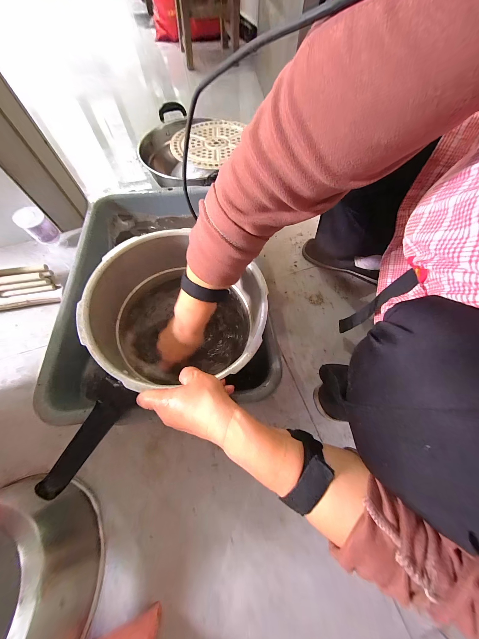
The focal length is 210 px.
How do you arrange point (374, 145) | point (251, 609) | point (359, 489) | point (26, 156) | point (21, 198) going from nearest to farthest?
point (374, 145), point (359, 489), point (251, 609), point (26, 156), point (21, 198)

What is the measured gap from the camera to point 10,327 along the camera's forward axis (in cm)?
50.4

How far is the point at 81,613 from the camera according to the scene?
11.35 inches

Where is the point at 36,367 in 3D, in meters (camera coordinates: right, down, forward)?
(-0.449, 0.107, 0.466)

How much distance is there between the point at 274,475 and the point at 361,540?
7.6cm

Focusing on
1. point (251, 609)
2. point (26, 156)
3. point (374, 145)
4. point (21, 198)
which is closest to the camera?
point (374, 145)

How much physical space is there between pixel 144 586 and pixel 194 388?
347mm

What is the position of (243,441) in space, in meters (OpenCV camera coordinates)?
(0.004, 0.122, 0.210)

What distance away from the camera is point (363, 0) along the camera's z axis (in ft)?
0.339

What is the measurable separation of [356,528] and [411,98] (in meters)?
0.292

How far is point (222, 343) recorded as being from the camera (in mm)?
463

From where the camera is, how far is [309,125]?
139mm

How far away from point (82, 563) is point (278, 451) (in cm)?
40.4

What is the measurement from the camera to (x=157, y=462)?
1.318ft

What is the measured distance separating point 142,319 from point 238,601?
0.484m

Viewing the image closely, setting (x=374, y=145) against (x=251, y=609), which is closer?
(x=374, y=145)

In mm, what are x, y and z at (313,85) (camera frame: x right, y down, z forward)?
(45, -144, 129)

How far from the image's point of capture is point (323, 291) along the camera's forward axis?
22.21 inches

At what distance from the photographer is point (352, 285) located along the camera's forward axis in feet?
1.860

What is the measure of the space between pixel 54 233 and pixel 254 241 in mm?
645

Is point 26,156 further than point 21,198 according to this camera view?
No

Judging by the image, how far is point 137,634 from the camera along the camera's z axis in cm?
28.8

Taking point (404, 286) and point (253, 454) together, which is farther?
point (404, 286)
